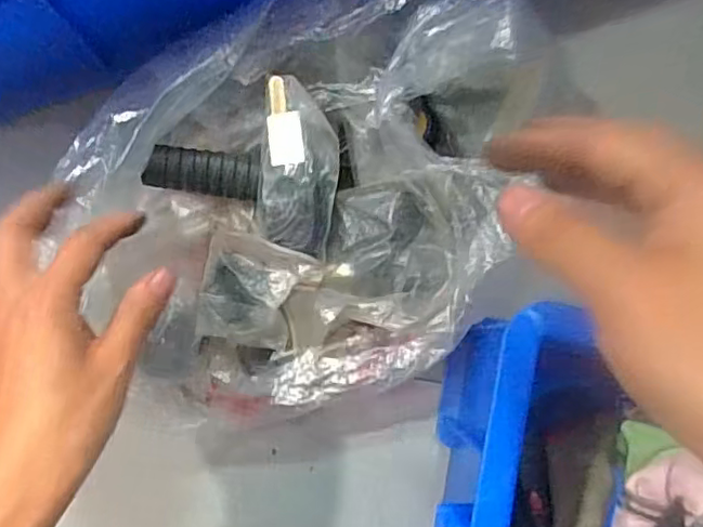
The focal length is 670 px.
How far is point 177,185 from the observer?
0.381 metres

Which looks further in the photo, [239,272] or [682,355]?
[239,272]

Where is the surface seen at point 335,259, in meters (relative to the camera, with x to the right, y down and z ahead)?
(-0.010, -0.003, 0.381)

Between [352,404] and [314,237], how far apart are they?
11.1cm

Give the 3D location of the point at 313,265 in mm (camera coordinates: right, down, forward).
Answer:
(-21, 1, 366)

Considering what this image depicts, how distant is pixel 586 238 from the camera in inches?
7.91

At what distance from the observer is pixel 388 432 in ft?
1.363

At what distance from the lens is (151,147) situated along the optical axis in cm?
36.1

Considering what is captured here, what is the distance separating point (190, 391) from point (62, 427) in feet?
0.487

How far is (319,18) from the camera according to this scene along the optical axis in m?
0.358

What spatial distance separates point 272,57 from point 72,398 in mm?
210

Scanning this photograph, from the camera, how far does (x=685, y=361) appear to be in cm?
17.7

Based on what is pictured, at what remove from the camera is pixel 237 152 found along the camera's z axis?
38.2 cm

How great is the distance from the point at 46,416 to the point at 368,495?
9.03 inches

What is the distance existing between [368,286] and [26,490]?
199 millimetres

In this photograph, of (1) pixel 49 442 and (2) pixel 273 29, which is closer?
(1) pixel 49 442

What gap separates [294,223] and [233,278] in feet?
0.155

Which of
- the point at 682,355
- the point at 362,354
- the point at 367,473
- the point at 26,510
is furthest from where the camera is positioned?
the point at 367,473

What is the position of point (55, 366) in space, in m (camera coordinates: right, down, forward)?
(-0.117, 0.041, 0.251)

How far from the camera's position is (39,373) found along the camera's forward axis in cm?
24.8

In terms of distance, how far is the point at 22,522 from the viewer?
0.772 ft

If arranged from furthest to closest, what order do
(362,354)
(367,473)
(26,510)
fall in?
1. (367,473)
2. (362,354)
3. (26,510)

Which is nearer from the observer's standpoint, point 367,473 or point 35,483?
point 35,483
